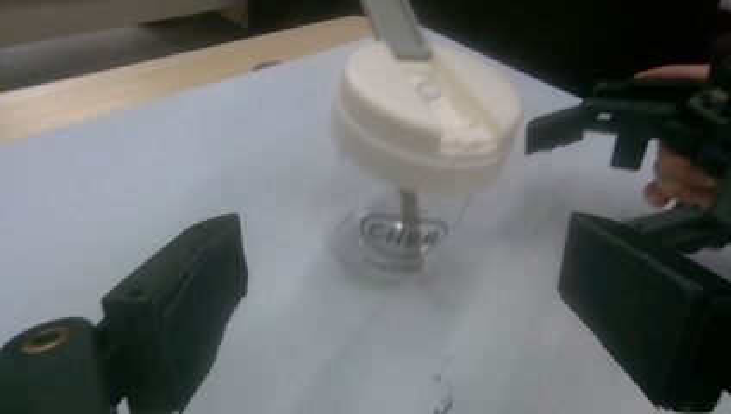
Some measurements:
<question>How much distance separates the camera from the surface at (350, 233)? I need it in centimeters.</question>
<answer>Maybe 24.5 centimeters.</answer>
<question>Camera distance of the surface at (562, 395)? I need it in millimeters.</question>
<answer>About 193 millimeters from the camera.</answer>
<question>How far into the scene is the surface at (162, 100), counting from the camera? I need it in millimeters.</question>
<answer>I'd estimate 307 millimeters.</answer>
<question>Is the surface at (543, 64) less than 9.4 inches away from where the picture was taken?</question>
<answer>no</answer>
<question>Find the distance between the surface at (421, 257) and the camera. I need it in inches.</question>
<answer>About 9.5 inches from the camera.</answer>
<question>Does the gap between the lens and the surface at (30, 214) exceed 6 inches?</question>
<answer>yes</answer>
